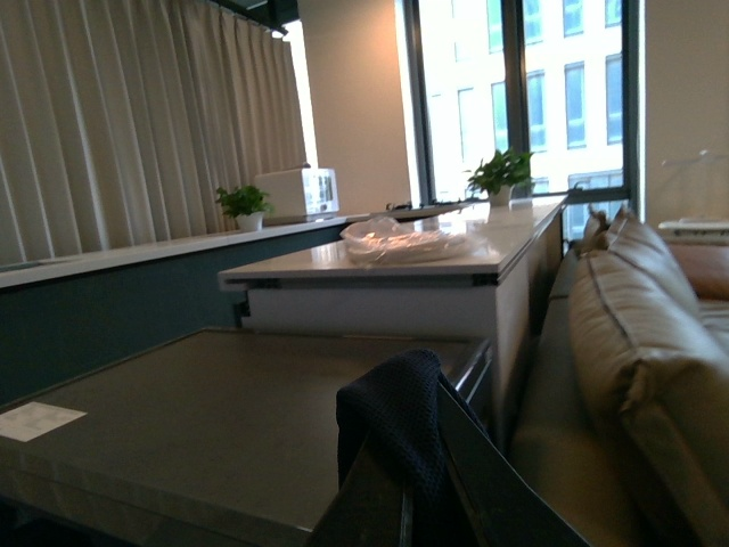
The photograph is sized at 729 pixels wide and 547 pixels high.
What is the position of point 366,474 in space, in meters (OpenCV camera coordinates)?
(0.000, 0.029, 0.067)

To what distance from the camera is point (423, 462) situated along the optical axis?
0.230 feet

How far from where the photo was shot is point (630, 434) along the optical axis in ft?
1.458

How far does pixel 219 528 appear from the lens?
1.107 feet

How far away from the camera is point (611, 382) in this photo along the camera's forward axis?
1.539ft

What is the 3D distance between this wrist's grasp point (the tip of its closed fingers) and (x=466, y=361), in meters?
0.514

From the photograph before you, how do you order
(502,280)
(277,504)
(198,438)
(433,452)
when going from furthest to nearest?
(502,280) > (198,438) > (277,504) > (433,452)

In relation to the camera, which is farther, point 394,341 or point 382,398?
point 394,341

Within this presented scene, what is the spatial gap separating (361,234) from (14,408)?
2.106ft

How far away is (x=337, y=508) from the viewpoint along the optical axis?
6.2cm

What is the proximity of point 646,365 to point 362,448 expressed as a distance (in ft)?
1.522

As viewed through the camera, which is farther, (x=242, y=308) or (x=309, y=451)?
(x=242, y=308)

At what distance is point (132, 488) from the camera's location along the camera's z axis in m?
0.393

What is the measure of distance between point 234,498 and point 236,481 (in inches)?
0.96

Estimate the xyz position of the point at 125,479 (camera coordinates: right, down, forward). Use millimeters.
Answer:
(-217, 182, 408)

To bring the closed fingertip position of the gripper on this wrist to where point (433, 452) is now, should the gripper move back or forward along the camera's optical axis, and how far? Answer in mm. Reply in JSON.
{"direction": "back", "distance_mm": 28}

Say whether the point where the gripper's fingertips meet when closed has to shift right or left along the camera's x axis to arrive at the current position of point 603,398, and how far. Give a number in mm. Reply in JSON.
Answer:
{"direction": "right", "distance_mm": 246}

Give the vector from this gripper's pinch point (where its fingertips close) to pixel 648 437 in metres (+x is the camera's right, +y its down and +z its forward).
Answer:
(0.264, 0.129, 0.330)

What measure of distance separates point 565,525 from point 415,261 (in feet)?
2.367

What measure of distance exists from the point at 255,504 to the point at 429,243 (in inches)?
21.08

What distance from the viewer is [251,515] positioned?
1.143 feet

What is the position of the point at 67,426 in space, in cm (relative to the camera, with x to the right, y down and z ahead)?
(-34.6, 17.2, 52.2)

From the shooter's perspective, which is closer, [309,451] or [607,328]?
[309,451]

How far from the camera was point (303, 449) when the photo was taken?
438 mm

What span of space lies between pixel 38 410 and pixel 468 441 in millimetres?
661

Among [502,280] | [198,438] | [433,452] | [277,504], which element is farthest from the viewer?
[502,280]

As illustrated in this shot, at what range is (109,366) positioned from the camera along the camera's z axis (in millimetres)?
719
